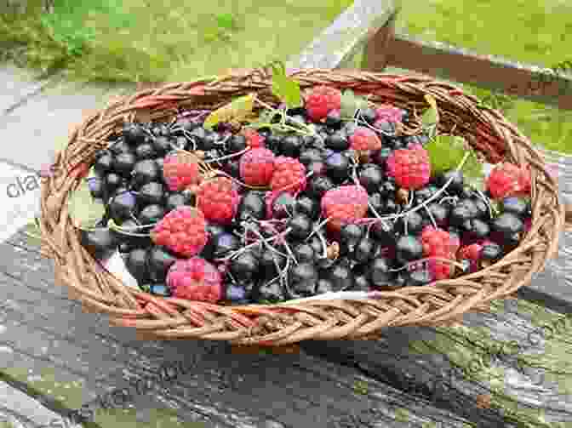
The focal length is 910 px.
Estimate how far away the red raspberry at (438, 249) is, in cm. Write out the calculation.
Endpoints: (439, 228), (439, 280)
True size ~ 2.2 cm
Size in pixels = 280 - 228 = 52 px
Depth = focal length * true size / size in pixels = 910 * 2.2 / 52 = 38.5 cm
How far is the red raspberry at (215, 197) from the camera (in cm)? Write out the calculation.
Endpoints: (220, 176), (220, 224)
True size ~ 2.1 cm
Size in pixels = 224 - 176 = 48 px
Depth = focal length * true size / size in pixels = 910 * 2.1 / 48 = 39.8 cm
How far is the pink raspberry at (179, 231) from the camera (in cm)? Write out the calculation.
Endpoints: (150, 232), (208, 232)
True size ~ 2.4 cm
Size in pixels = 208 - 150 = 58 px
Depth = focal length * true size / size in pixels = 910 * 2.4 / 58 = 37.7 cm
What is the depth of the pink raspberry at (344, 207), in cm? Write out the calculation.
Endpoints: (320, 207), (368, 207)
True size ~ 2.1 cm
Size in pixels = 368 - 320 = 48 px
Depth = focal length * true size / size in pixels = 910 * 2.1 / 48 = 39.8 cm
